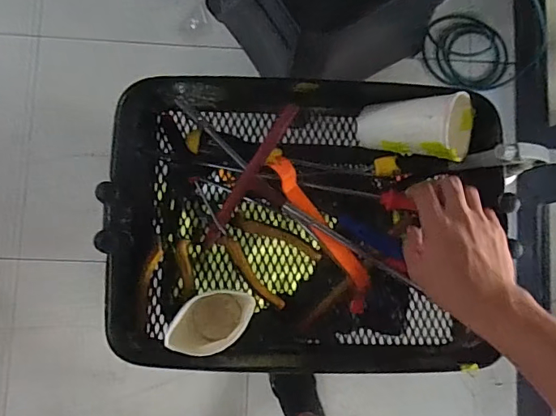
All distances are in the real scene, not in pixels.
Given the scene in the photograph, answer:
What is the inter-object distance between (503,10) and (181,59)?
0.950 metres

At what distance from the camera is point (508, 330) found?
15.88 inches

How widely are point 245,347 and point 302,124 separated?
30.9 centimetres

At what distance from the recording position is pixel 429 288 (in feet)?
1.491

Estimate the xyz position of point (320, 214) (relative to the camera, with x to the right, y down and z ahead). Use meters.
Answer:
(0.050, 0.008, 0.554)

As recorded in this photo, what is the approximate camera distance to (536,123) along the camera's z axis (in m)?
1.251

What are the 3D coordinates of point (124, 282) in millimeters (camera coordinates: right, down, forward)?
(-165, 80, 509)

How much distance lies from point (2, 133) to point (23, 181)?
0.143 m

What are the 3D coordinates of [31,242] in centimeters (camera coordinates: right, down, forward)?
(-64.2, 9.0, 123.0)

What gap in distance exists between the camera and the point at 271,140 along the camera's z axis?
1.743 ft

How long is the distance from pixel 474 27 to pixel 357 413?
3.592 ft

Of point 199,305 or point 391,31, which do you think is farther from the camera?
point 391,31

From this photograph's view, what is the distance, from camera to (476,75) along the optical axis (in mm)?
1349

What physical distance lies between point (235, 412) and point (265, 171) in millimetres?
850

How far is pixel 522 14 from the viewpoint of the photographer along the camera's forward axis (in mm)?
1314

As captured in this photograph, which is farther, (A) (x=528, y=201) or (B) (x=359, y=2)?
(A) (x=528, y=201)

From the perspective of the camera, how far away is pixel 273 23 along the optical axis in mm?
1014

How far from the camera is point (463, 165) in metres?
0.528

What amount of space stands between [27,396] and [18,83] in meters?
0.812

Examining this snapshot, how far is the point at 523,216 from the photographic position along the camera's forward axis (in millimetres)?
1211

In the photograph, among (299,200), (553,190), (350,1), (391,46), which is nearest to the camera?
(299,200)

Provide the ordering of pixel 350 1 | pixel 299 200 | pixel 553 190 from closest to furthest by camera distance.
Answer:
pixel 299 200 < pixel 350 1 < pixel 553 190

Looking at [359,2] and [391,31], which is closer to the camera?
[359,2]
